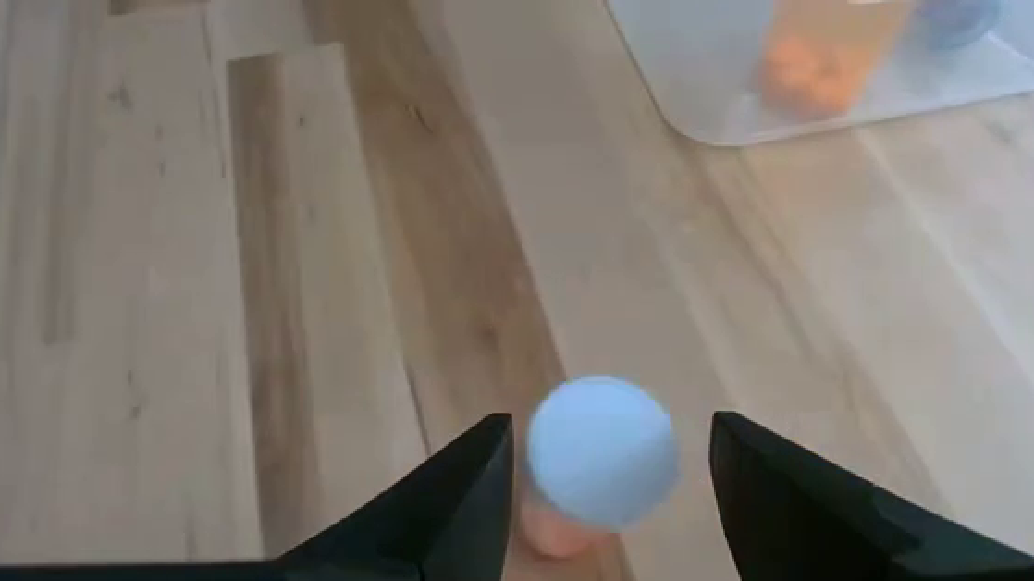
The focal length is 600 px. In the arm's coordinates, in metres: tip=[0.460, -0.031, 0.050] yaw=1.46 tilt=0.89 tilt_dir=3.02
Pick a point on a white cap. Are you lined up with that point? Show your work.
White cap: at (602, 450)
Where the gripper would land if lowered straight down: (625, 434)
Error right in the image ≈ -0.004 m
Error up in the image ≈ -0.006 m
Image right, in the arm's axes = (cos(yaw), sin(yaw)) = (cos(1.46), sin(1.46)) = (0.111, 0.994)
Image up, in the arm's axes = (-sin(yaw), cos(yaw)) = (-0.994, 0.111)
Move = error right × image right + error up × image up = -0.004 × (0.111, 0.994) + (-0.006) × (-0.994, 0.111) = (0.006, -0.005) m
Goal = tip + move = (0.460, -0.031) + (0.006, -0.005) = (0.466, -0.036) m
Length of the move = √(0.006² + (-0.005)²) = 0.008 m
Lined up (within 0.02 m)? 0.008 < 0.02, so yes
